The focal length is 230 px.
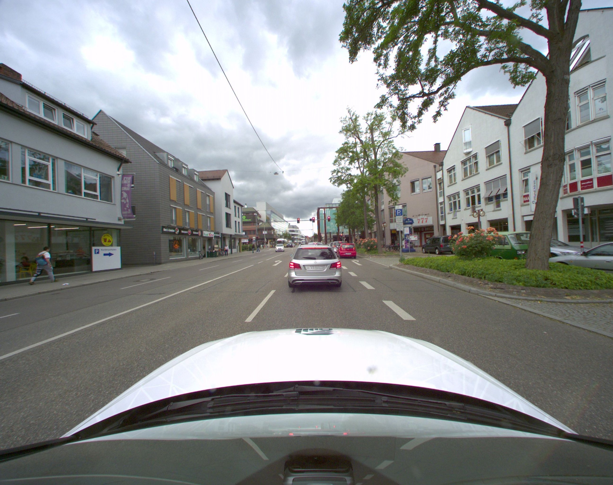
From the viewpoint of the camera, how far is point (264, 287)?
771cm

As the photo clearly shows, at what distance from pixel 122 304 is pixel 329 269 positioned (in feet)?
18.8

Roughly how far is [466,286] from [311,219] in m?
39.5

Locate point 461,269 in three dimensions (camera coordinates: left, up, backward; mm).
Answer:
(-5490, -1001, -8323)

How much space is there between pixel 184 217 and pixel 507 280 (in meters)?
26.5

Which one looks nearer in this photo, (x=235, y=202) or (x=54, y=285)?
(x=54, y=285)

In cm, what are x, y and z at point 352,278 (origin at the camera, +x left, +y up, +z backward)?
(-171, -152, -943)

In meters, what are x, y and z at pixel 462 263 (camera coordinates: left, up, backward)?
(-5.76, -0.85, -8.70)

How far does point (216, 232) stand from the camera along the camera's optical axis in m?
32.6

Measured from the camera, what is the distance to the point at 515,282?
6409mm

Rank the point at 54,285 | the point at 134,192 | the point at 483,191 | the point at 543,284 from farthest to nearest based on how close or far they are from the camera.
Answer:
the point at 483,191 → the point at 134,192 → the point at 54,285 → the point at 543,284

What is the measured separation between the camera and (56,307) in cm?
604

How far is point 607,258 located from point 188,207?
29385mm

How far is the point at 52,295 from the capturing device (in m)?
8.21

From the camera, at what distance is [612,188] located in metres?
13.5

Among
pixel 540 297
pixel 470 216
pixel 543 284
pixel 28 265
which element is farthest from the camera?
pixel 470 216

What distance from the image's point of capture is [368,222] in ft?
117

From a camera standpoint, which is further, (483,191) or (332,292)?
(483,191)

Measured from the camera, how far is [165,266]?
1942 cm

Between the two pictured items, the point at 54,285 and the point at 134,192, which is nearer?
the point at 54,285

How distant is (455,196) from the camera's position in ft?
94.3

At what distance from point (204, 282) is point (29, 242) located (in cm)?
1456

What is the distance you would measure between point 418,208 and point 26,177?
39805mm
